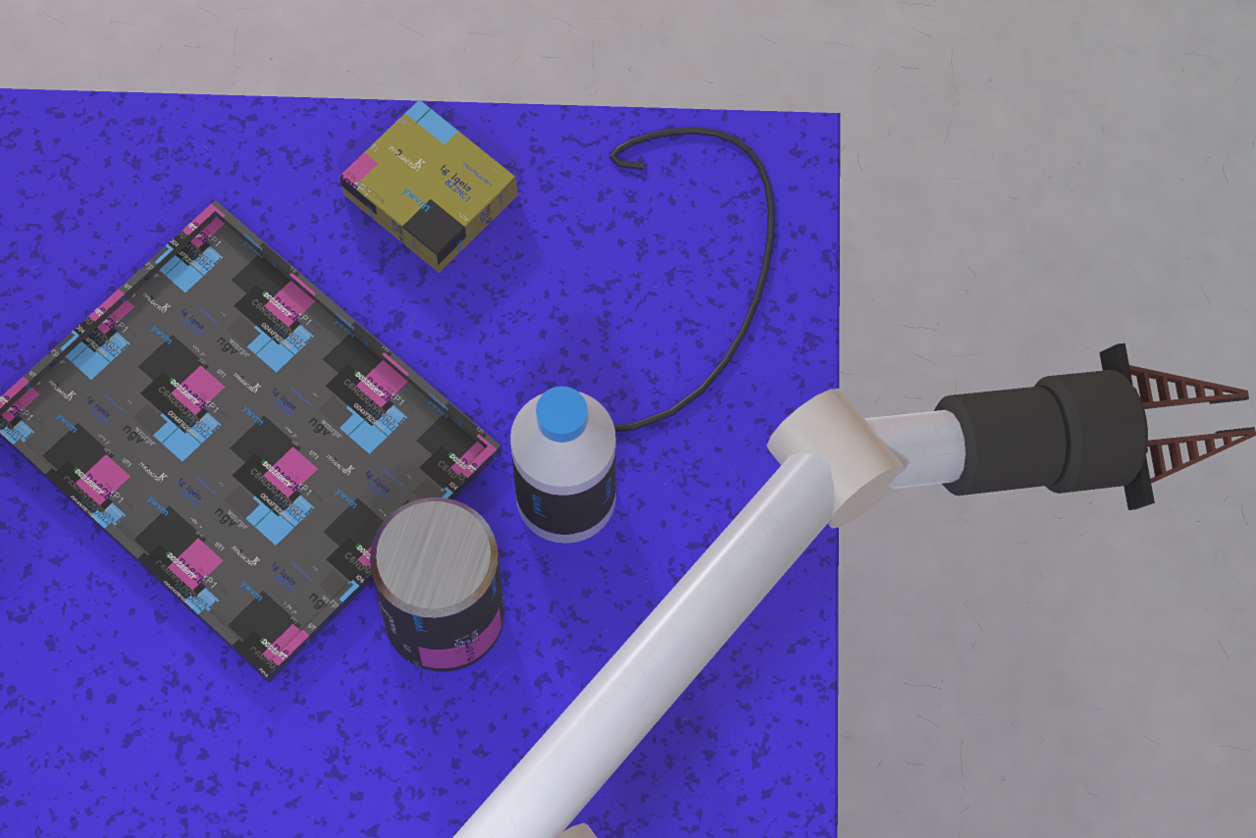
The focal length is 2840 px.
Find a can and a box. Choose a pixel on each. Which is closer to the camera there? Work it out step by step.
Can: pixel (438, 584), depth: about 163.0 cm
Box: pixel (429, 185), depth: about 182.3 cm
Depths: 163.0 < 182.3
Closer: can
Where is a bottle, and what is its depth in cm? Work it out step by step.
Location: (564, 465)
Edge pixels: (513, 467), (616, 461)
Span in pixels = sqrt((616 - 513)^2 + (467 - 461)^2) = 103 px
Actual span: about 6.1 cm
Depth = focal length * actual span / span in pixels = 2840 * 6.1 / 103 = 168.2 cm
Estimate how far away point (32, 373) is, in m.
1.788
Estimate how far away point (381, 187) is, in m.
1.822
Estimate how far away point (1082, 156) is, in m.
2.846
